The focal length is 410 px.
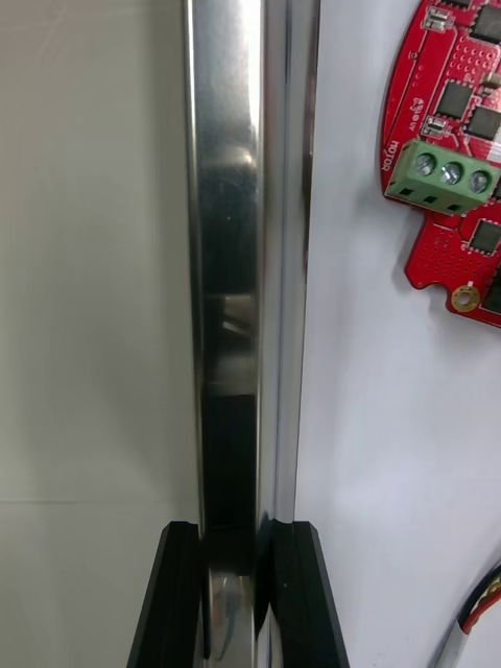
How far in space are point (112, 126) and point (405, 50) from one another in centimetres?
6.0

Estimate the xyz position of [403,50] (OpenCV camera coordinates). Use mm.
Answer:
(31, -55, 79)

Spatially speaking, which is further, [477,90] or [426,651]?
[426,651]

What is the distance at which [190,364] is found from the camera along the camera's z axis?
101 mm

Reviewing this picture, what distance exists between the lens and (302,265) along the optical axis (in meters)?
0.093

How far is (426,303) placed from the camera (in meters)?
0.096

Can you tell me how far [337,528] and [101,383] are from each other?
0.076 m

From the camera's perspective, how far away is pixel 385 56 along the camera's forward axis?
8.0 cm

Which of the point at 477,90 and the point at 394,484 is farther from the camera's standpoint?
the point at 394,484

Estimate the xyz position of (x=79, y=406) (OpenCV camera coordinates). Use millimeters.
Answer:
(-41, 18, 104)

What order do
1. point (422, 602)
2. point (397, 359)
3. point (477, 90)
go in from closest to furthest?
1. point (477, 90)
2. point (397, 359)
3. point (422, 602)

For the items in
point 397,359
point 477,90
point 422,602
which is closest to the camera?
point 477,90

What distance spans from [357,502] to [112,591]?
78mm

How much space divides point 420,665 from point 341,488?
0.078 metres

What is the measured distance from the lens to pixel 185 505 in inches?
4.48

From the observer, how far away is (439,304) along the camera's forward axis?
0.096m

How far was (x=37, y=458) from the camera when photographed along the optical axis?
0.355ft

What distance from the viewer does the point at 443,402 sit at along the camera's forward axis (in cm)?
10.4

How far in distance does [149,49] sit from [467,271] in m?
0.081

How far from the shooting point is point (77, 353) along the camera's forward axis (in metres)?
0.100

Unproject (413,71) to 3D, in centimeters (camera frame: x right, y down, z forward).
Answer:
(3.4, -5.1, 8.0)

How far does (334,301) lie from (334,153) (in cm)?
3.2

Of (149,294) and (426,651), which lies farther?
(426,651)
